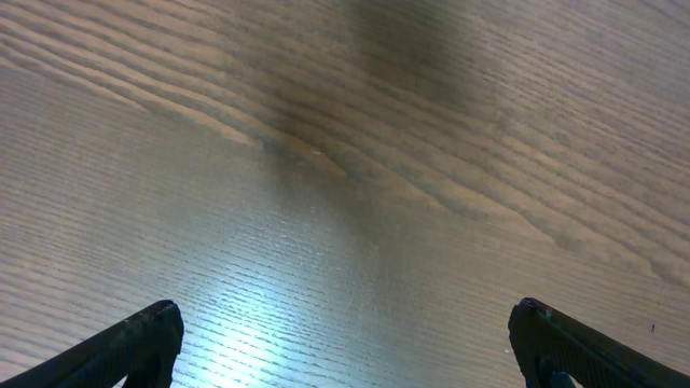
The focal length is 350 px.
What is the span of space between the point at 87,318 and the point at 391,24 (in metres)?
0.28

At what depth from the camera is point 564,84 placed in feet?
0.85

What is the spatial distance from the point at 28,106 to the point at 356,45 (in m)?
0.21

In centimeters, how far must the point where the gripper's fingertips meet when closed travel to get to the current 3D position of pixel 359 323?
15.4

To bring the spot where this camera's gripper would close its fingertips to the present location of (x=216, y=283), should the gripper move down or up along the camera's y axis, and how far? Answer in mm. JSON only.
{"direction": "down", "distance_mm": 25}

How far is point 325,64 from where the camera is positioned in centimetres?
24.0

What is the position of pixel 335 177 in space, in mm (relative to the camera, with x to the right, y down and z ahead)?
(-8, -12, 239)

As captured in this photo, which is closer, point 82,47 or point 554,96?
point 82,47

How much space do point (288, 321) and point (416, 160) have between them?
141 mm

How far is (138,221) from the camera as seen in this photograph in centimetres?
22.5

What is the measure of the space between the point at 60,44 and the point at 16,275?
148 millimetres

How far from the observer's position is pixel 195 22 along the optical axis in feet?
0.76

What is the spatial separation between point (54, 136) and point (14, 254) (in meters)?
0.08

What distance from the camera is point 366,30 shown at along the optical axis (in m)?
0.24

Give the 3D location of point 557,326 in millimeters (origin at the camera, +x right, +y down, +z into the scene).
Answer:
(47, 29, 77)

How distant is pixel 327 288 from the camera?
237 mm

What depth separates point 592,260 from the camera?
25.8 cm

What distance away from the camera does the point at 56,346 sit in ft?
0.71

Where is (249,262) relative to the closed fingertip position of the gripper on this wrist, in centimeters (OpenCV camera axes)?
(-6.4, 1.1, 13.6)

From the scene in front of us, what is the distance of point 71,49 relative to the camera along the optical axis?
8.76 inches

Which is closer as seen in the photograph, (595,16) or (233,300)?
(233,300)

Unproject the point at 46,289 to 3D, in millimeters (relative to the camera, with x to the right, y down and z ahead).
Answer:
(-189, 60, 218)

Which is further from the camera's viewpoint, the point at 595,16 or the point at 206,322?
the point at 595,16

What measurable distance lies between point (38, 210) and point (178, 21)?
15.1cm

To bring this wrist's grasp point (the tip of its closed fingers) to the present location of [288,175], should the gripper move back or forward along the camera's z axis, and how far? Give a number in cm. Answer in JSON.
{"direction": "forward", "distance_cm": 14.0}
